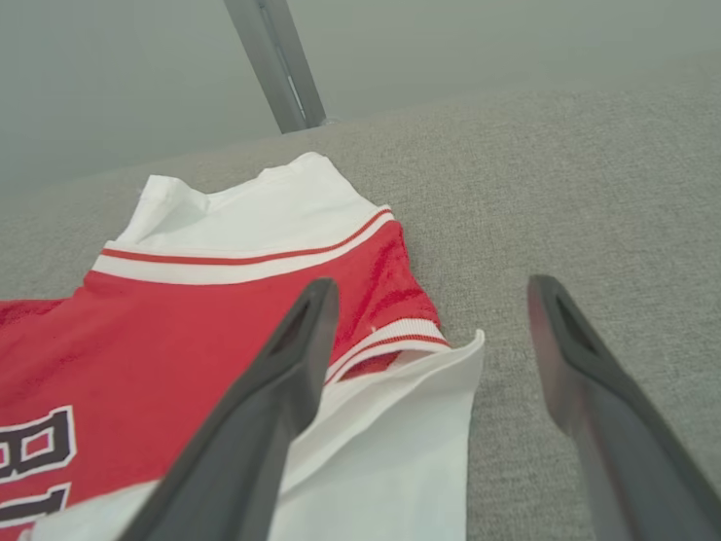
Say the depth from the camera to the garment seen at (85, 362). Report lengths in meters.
approximately 0.224 meters
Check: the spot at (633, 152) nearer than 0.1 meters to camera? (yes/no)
no
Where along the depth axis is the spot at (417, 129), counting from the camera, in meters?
approximately 0.322 meters
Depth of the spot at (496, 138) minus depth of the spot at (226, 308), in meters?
approximately 0.061 meters
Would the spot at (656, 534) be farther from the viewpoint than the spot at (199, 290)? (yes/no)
no
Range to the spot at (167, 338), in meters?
approximately 0.222 meters
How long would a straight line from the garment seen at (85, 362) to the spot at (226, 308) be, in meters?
approximately 0.064 meters
